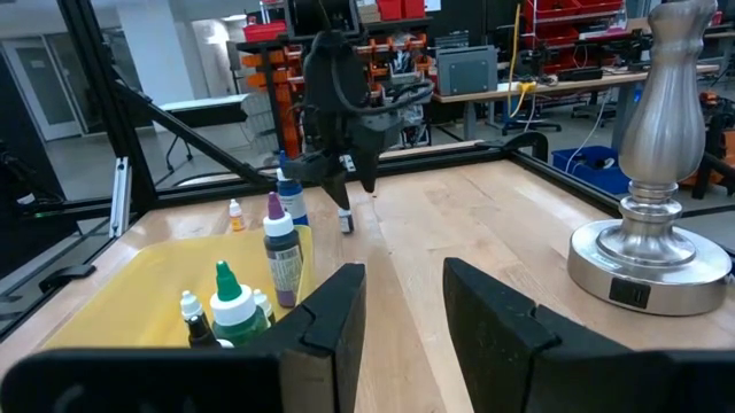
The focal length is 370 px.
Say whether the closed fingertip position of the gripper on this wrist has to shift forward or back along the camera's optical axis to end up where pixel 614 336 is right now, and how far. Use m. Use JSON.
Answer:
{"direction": "forward", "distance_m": 0.193}

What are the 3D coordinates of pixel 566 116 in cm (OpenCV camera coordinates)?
(214.6, -100.5, 399.3)

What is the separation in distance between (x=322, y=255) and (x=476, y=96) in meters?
2.064

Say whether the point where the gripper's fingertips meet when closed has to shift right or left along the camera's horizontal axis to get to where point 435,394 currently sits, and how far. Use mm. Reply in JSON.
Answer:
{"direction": "right", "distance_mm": 37}

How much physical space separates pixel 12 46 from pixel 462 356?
219.20 inches

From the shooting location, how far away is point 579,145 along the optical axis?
320.2 centimetres

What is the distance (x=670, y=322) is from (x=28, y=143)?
310.8 cm

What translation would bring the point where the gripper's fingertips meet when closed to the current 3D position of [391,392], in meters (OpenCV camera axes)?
(0.005, 0.118, 0.162)

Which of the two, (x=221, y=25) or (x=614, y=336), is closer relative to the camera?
(x=614, y=336)

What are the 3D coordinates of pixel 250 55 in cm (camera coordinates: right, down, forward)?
(-80.6, -103.9, 249.1)

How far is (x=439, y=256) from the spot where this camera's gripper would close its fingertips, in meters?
0.346

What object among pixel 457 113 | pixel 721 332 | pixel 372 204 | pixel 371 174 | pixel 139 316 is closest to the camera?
pixel 721 332

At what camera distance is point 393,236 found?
50.5 centimetres

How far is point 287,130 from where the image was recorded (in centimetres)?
251.4

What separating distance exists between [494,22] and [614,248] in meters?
3.745

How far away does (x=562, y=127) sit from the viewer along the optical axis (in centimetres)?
362.4

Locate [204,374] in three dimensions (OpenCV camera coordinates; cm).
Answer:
(-1.6, 1.6, 3.4)

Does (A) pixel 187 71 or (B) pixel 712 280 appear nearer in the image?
(B) pixel 712 280

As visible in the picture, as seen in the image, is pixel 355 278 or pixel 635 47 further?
pixel 635 47

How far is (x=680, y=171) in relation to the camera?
306mm

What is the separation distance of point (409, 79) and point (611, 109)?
269.3cm

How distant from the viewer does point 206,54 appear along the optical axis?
13.906 feet

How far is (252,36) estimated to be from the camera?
2472mm

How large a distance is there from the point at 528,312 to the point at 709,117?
2980 millimetres

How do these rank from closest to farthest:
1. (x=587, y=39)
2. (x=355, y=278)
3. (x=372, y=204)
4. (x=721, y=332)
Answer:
(x=355, y=278)
(x=721, y=332)
(x=372, y=204)
(x=587, y=39)

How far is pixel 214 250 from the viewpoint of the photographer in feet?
1.365

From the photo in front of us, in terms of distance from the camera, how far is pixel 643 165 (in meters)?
0.313
